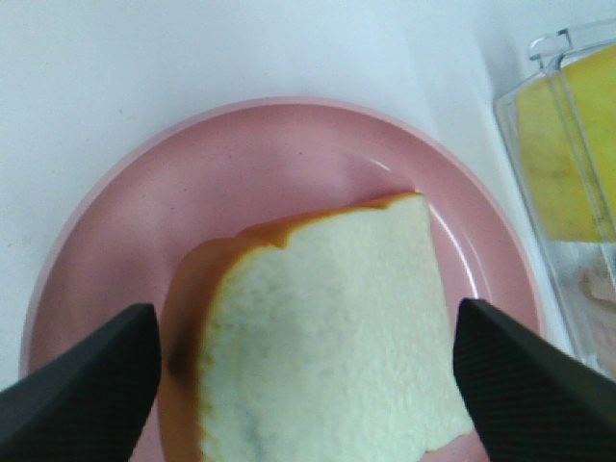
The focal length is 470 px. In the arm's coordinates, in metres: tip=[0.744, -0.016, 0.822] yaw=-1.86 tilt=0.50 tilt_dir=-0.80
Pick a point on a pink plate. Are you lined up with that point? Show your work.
Pink plate: pixel (244, 164)
Going straight down, the gripper lands at: (247, 293)
Gap right in the image ≈ -0.004 m
Gap up in the image ≈ 0.057 m
Image right, in the arm's axes = (cos(yaw), sin(yaw)) = (cos(-1.86), sin(-1.86)) = (-0.285, -0.958)
Image up, in the arm's axes = (-sin(yaw), cos(yaw)) = (0.958, -0.285)
Move = gap right · image right + gap up · image up = -0.004 · (-0.285, -0.958) + 0.057 · (0.958, -0.285) = (0.056, -0.012) m
Target = tip + move = (0.744, -0.016) + (0.056, -0.012) = (0.800, -0.028) m
Distance to move = √(0.056² + (-0.012)²) = 0.057 m
Lined up (within 0.02 m)? 0.057 ≥ 0.02, so no
